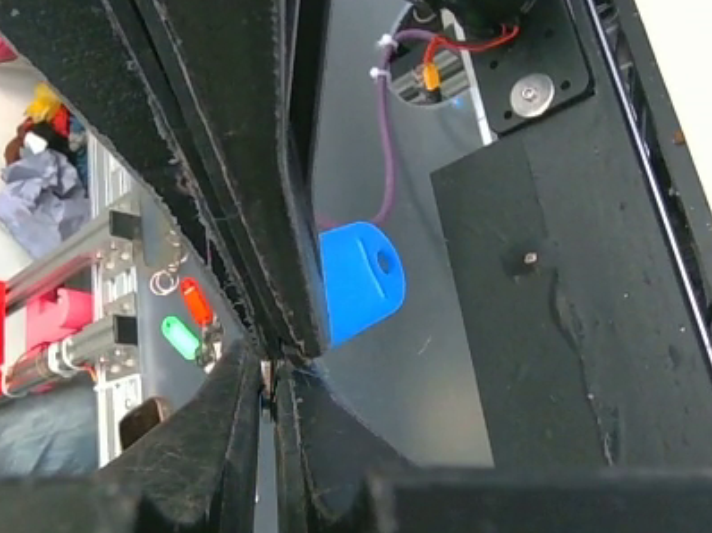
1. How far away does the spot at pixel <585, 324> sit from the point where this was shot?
42.9 centimetres
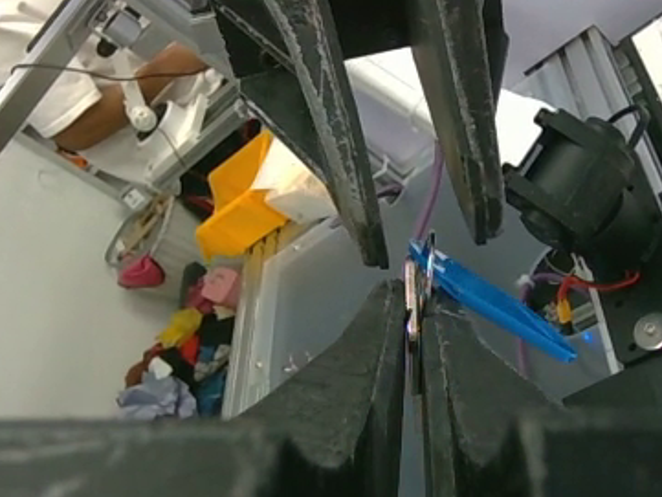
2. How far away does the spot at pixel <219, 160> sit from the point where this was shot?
148.3 centimetres
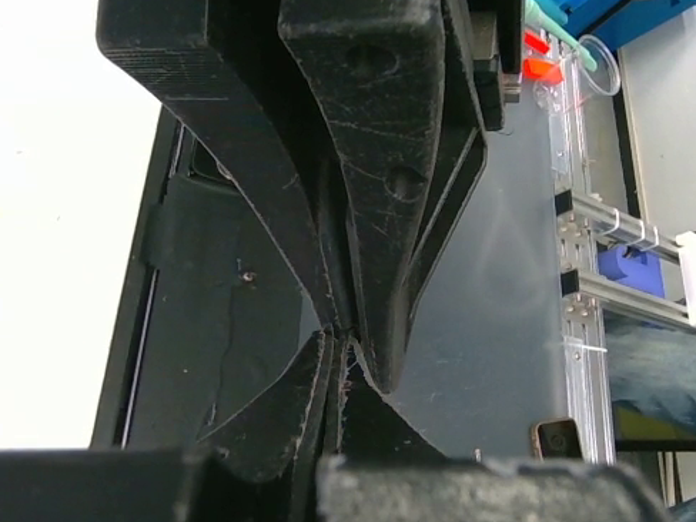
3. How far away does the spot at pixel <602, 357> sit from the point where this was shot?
73.5 centimetres
